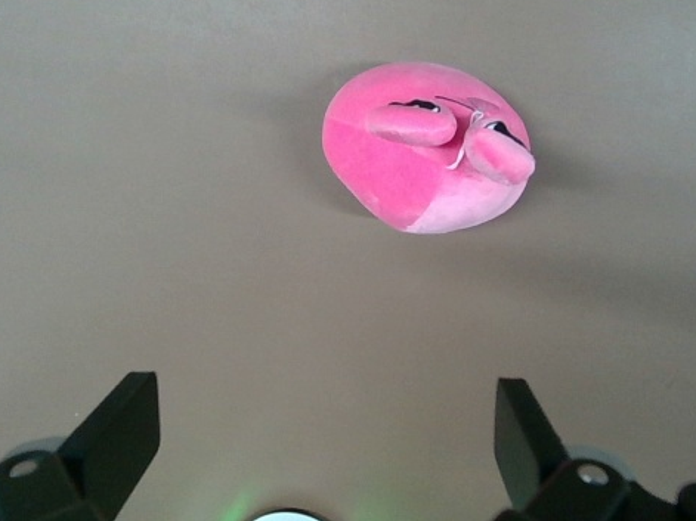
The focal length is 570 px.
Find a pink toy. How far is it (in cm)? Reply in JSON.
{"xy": [426, 145], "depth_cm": 40.4}
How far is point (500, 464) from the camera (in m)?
0.147
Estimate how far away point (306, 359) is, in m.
0.636
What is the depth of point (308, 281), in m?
0.617
